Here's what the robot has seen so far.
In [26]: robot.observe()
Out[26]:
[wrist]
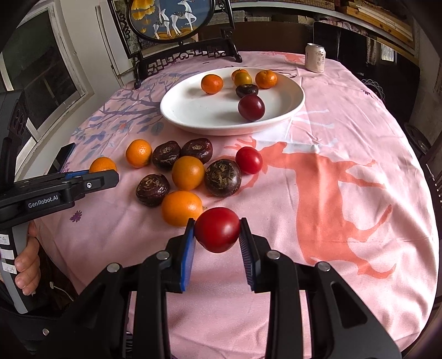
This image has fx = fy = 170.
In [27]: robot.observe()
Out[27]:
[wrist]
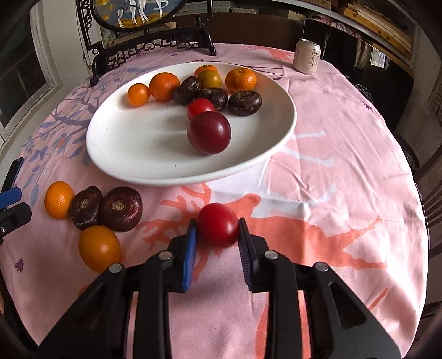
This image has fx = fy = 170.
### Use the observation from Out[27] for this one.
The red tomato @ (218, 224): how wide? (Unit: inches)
Roughly 1.1in

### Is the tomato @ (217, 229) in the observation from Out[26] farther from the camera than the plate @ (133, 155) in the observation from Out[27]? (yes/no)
No

